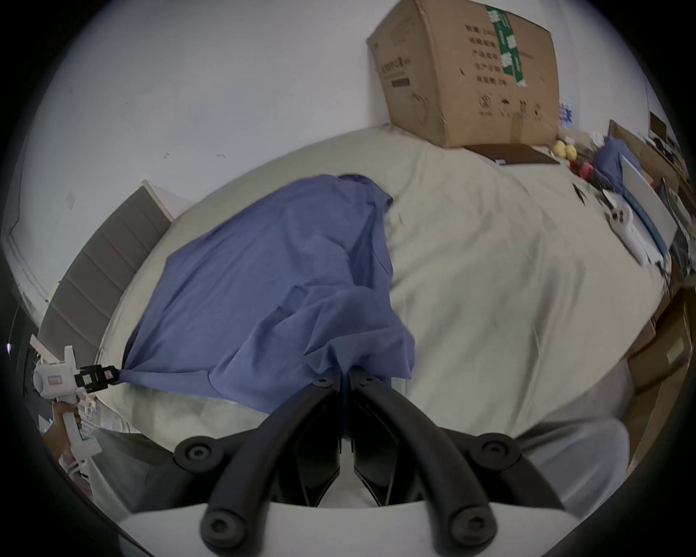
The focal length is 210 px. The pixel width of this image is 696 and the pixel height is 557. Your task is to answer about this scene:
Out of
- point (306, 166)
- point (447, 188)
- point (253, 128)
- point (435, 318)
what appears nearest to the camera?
point (435, 318)

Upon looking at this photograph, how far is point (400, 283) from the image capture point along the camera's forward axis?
23.0 centimetres

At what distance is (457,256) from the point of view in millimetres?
230

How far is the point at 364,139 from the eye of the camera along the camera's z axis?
695 millimetres

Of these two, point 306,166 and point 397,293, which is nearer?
point 397,293

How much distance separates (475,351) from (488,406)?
0.05m

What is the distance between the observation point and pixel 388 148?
0.55m

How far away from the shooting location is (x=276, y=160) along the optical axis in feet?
2.91

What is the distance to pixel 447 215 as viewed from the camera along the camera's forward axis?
28.1 cm

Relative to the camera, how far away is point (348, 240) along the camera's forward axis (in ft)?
0.91

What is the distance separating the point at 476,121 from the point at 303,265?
2.010 ft

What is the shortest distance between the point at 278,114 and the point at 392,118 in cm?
57.0

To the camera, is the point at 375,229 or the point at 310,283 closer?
the point at 310,283

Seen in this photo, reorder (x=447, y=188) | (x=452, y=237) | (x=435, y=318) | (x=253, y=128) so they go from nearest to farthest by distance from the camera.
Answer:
(x=435, y=318) → (x=452, y=237) → (x=447, y=188) → (x=253, y=128)

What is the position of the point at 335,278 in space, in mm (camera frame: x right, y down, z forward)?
(-15, -1, 236)

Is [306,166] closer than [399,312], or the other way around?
[399,312]

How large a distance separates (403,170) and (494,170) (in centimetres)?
21.0

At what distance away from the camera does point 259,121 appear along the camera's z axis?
2.585 ft

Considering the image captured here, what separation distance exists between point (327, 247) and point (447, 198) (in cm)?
21.9

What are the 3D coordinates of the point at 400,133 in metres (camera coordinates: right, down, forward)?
(0.204, -0.568, 0.660)

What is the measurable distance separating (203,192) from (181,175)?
0.659 ft

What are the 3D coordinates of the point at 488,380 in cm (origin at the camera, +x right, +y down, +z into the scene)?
(12.3, 8.9, 13.9)

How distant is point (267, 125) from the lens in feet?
2.67
